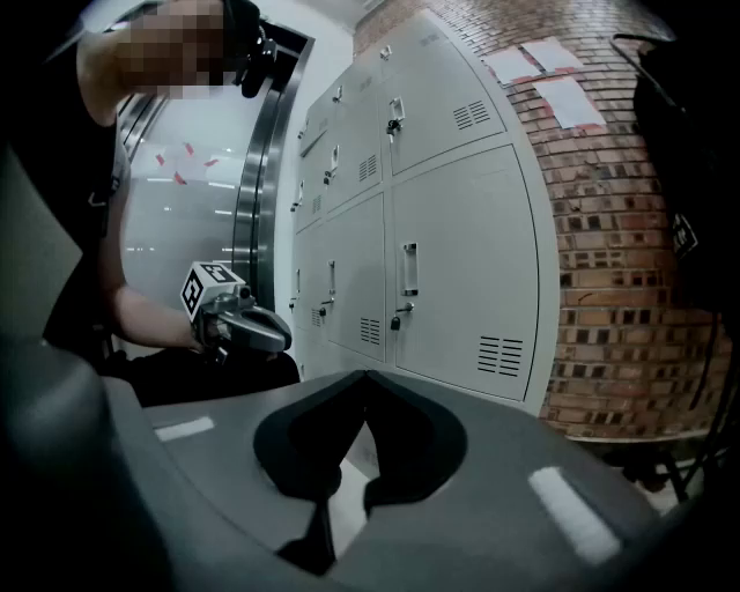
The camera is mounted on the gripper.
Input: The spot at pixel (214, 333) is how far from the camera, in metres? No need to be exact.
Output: 0.21
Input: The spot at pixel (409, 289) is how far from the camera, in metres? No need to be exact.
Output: 0.37
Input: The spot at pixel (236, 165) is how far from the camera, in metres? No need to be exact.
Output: 0.73
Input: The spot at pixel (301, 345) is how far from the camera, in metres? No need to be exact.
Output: 0.79
